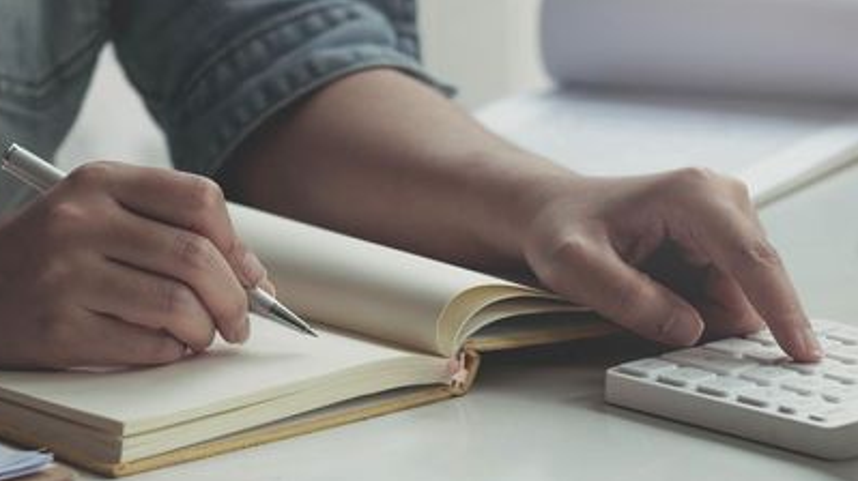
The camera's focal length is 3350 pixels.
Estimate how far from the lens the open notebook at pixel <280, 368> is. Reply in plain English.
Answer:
The range from the camera to the open notebook at pixel <280, 368> is 1.2 metres.
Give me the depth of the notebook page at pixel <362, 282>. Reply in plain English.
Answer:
Measured from the camera, the notebook page at pixel <362, 282> is 1.2 metres away.
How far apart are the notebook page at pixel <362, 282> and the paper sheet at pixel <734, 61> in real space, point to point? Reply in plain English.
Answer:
As the crow flies, the notebook page at pixel <362, 282> to the paper sheet at pixel <734, 61> is 0.5 metres.
